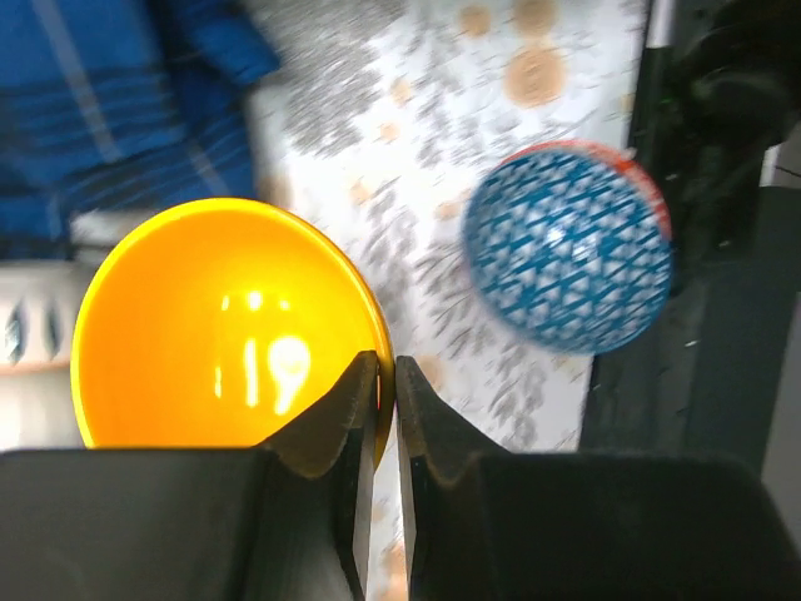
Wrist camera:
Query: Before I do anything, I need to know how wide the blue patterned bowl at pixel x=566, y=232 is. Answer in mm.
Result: 106mm
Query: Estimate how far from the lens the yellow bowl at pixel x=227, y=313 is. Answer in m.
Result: 0.176m
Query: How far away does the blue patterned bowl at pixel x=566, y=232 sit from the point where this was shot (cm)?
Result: 26.5cm
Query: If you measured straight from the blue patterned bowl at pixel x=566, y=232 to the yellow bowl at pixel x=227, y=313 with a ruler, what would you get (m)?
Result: 0.182m
